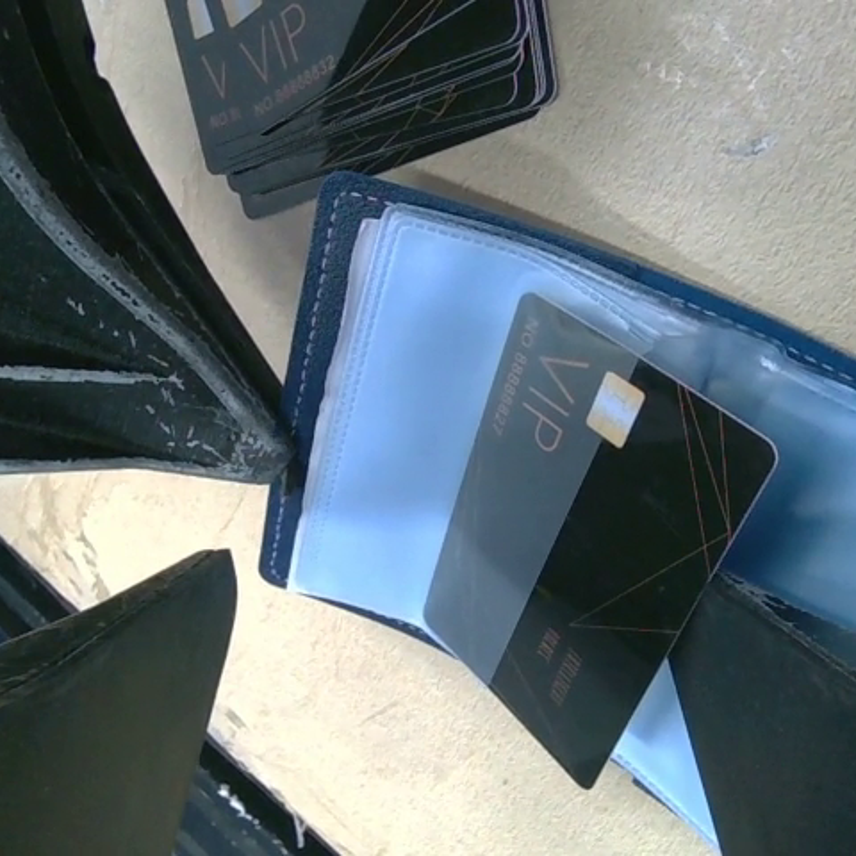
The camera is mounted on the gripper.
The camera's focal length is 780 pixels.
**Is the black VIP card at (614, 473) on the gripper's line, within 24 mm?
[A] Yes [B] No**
[B] No

